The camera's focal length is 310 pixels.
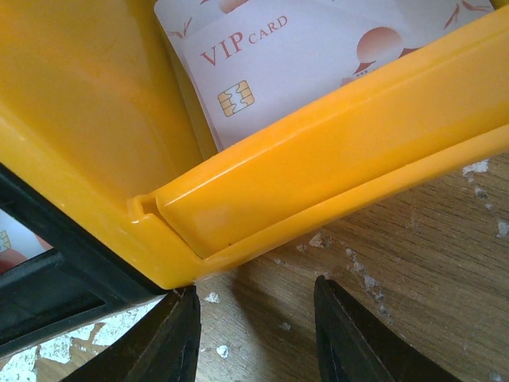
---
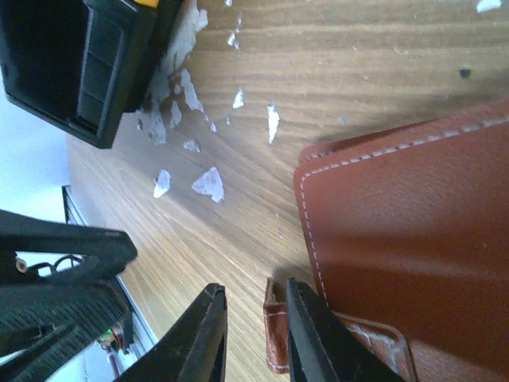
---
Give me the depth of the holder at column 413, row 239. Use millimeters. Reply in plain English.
76mm or so.

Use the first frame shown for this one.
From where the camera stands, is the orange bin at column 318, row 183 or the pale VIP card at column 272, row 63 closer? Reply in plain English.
I'd say the orange bin.

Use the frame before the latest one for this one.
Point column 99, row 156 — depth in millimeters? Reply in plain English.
Maybe 65mm.

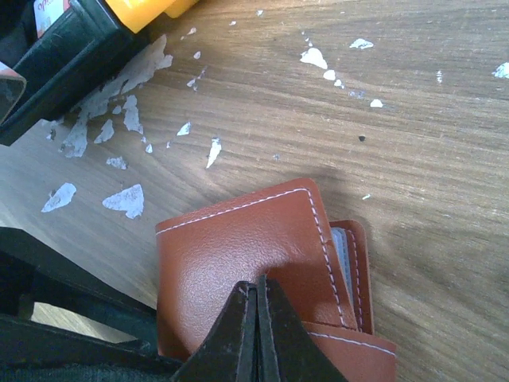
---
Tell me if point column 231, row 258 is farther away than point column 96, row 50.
no

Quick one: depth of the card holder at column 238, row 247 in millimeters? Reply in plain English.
I'd estimate 103mm.

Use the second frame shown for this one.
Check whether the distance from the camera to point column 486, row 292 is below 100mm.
yes

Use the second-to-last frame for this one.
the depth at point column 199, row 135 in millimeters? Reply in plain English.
168mm or so.

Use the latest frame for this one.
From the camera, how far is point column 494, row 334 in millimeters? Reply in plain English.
Estimated at 82mm.

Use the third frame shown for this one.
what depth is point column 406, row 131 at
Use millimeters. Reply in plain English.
Depth: 104mm.

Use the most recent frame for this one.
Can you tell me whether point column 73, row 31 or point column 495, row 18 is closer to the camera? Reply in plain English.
Point column 495, row 18, it seems.

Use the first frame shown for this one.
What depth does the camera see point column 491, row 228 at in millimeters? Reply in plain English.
That's 85mm.

